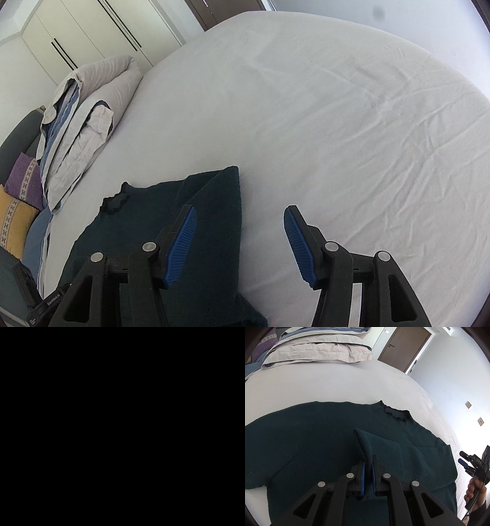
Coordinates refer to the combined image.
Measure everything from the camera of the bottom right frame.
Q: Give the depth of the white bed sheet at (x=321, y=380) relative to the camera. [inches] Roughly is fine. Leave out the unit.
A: 9
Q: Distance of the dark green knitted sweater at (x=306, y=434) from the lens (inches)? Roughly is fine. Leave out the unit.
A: 5
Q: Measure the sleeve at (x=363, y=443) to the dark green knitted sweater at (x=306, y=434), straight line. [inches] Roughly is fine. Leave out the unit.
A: 4
